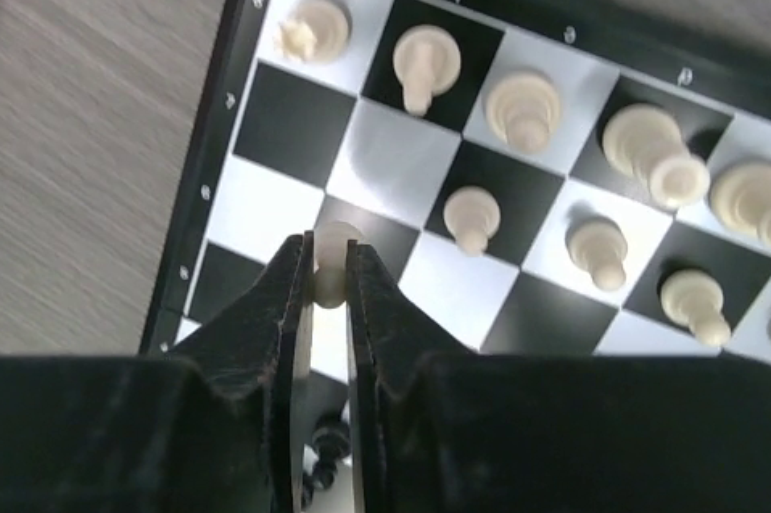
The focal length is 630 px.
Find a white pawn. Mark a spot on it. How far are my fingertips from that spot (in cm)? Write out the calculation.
Where the fingertips would meet: at (328, 255), depth ≈ 14.9 cm
White pawn: at (425, 58), depth ≈ 14.8 cm
Ahead = object depth - fingertip depth = 14.8 - 14.9 = -0.1 cm
Right of the fingertips ≈ 2.3 cm
Down from the fingertips ≈ -4.6 cm
Distance = sqrt(ahead^2 + right^2 + down^2) = sqrt((-0.1)^2 + 2.3^2 + (-4.6)^2) = 5.1 cm
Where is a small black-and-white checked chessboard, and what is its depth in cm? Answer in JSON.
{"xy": [303, 147], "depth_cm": 18.9}
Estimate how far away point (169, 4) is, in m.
0.20
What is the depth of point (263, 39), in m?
0.18
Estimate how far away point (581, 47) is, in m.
0.16
